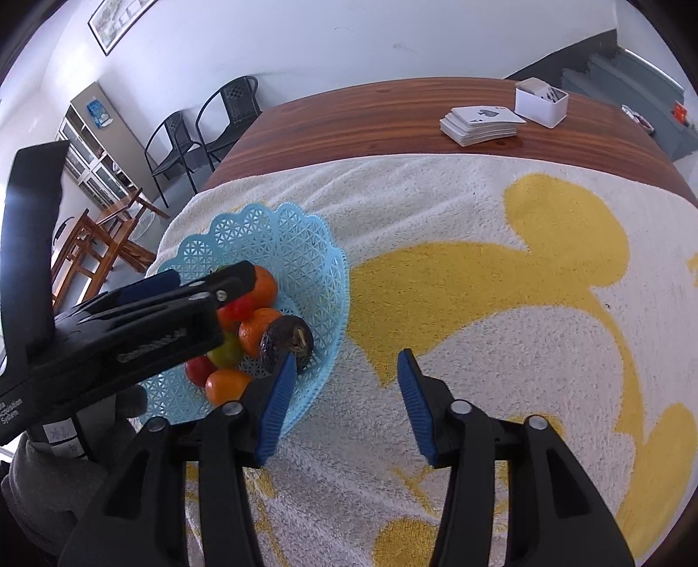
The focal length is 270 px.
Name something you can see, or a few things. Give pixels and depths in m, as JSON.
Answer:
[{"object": "white box", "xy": [541, 105], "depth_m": 0.252}, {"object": "dark avocado", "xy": [286, 343], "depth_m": 0.161}, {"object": "light blue lattice basket", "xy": [306, 262], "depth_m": 0.216}]

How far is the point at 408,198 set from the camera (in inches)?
9.76

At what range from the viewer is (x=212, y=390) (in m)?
0.165

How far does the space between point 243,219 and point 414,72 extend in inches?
67.67

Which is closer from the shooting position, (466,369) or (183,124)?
(466,369)

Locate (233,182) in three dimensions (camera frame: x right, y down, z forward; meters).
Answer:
(-0.167, -0.155, 0.351)

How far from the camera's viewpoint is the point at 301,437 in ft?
0.537

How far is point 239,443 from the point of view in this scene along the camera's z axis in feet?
0.207

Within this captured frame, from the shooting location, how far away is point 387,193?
25.7cm

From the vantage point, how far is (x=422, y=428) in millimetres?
77

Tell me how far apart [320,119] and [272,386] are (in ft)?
1.589

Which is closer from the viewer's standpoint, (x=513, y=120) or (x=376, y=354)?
(x=376, y=354)

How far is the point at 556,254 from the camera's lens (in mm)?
177

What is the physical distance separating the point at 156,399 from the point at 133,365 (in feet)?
0.475

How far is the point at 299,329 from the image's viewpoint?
0.551 feet

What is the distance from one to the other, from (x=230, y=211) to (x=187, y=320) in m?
0.289

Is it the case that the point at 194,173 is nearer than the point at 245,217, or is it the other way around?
the point at 245,217

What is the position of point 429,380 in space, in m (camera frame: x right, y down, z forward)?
(0.030, 0.034, 0.092)
